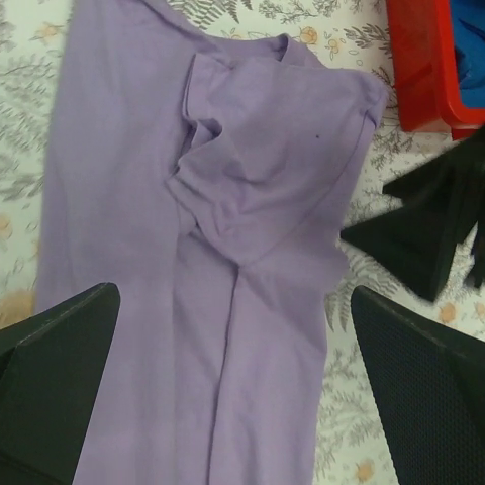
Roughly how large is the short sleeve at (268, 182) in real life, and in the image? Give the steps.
True size ~ 17.3 cm
Edge pixels: (253, 261), (291, 66)
Apparent size = sqrt((291 - 253)**2 + (261 - 66)**2) = 199 px
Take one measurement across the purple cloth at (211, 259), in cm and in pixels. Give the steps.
True size ~ 24.3 cm
Edge pixels: (41, 227), (335, 284)
Apparent size = sqrt((335 - 41)**2 + (284 - 227)**2) = 299 px
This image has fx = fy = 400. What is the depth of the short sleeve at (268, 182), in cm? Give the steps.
Distance from the camera = focal length * true size / apparent size = 400 * 17.3 / 199 = 34.8 cm
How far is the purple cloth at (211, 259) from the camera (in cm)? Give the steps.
Distance from the camera = focal length * true size / apparent size = 400 * 24.3 / 299 = 32.5 cm
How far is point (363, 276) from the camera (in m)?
0.372
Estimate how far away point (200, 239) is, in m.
0.326
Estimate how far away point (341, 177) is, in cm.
36.7
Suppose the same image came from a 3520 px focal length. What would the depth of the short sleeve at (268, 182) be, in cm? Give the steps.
Distance from the camera = focal length * true size / apparent size = 3520 * 17.3 / 199 = 306.0 cm
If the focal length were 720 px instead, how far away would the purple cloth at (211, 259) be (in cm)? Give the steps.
Distance from the camera = focal length * true size / apparent size = 720 * 24.3 / 299 = 58.5 cm
